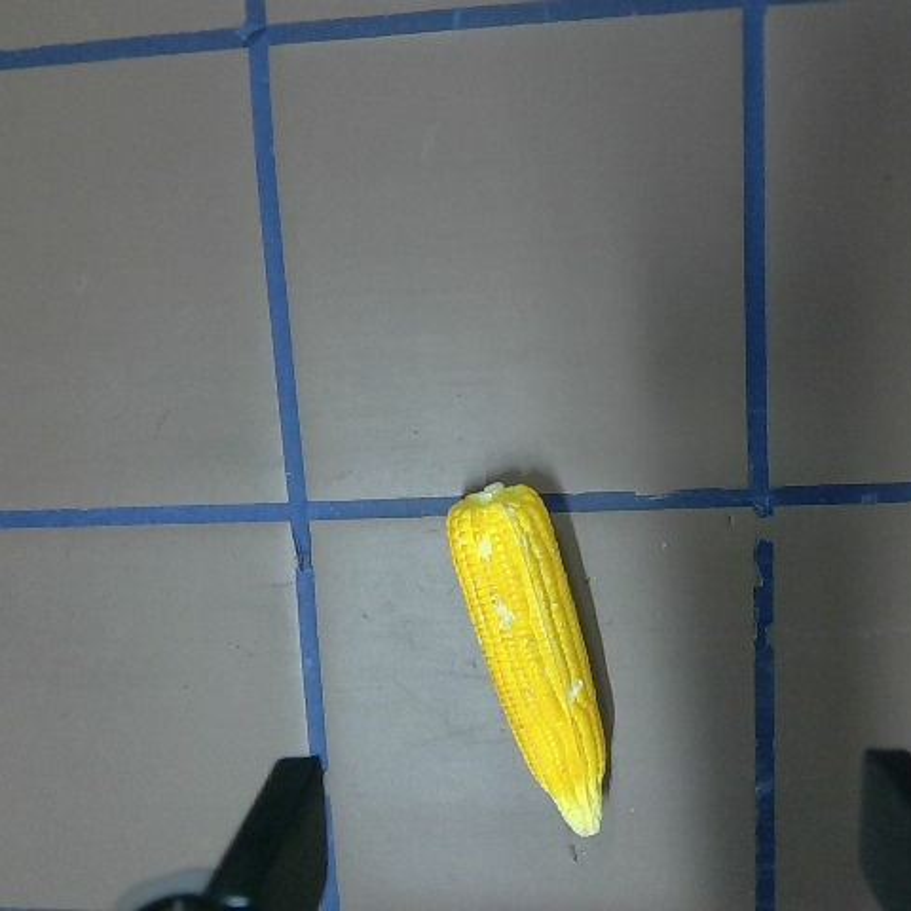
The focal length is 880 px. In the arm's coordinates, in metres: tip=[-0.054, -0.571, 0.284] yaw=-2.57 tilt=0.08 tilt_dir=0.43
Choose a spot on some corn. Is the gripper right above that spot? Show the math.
Corn: pixel (501, 536)
Spot straight below the gripper: (590, 514)
Offset right in the image ≈ -0.039 m
Offset up in the image ≈ -0.002 m
Image right, in the arm's axes = (cos(yaw), sin(yaw)) = (cos(-2.57), sin(-2.57)) = (-0.841, -0.541)
Image up, in the arm's axes = (-sin(yaw), cos(yaw)) = (0.541, -0.841)
Move = offset right · image right + offset up · image up = -0.039 · (-0.841, -0.541) + (-0.002) · (0.541, -0.841) = (0.032, 0.023) m
Target = tip + move = (-0.054, -0.571) + (0.032, 0.023) = (-0.022, -0.548) m
Length of the move = √(0.032² + 0.023²) = 0.039 m
Lined up (within 0.02 m)? 0.039 ≥ 0.02, so no
